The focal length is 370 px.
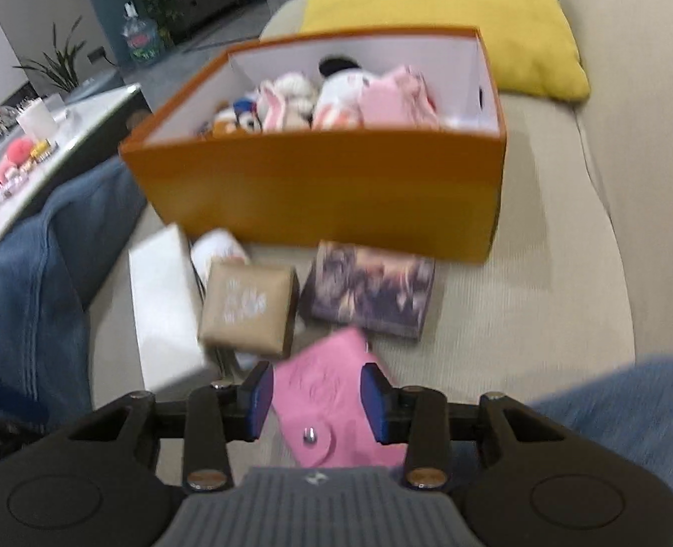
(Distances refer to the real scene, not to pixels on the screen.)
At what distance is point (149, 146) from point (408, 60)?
0.280 meters

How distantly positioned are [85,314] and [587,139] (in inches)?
24.50

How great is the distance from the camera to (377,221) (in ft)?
0.877

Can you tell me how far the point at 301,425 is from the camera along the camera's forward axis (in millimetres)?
225

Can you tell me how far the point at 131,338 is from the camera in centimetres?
30.1

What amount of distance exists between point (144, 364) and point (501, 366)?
0.259m

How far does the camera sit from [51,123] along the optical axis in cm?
70.8

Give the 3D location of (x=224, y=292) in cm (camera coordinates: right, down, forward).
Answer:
(-7.4, 1.3, 23.8)

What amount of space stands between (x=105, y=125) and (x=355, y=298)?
842mm

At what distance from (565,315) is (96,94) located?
1.395m

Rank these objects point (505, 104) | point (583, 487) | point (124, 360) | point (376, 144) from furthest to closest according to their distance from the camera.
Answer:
point (505, 104), point (124, 360), point (376, 144), point (583, 487)

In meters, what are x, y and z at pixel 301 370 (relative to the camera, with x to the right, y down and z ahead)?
(-0.023, 0.065, 0.240)

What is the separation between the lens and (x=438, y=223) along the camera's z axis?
0.255 meters

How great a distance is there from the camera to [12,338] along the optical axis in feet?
0.724

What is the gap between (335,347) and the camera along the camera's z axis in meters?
0.244

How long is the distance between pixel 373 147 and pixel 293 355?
15.4 cm

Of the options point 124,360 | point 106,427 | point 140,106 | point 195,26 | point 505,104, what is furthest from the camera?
point 195,26

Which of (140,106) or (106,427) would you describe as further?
(140,106)

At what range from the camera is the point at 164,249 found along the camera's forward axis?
1.005ft

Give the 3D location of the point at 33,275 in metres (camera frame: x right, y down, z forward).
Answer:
(-0.276, 0.001, 0.256)

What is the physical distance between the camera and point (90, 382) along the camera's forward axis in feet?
0.919

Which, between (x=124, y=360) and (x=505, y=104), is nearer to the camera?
(x=124, y=360)

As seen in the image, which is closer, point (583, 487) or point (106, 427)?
point (583, 487)
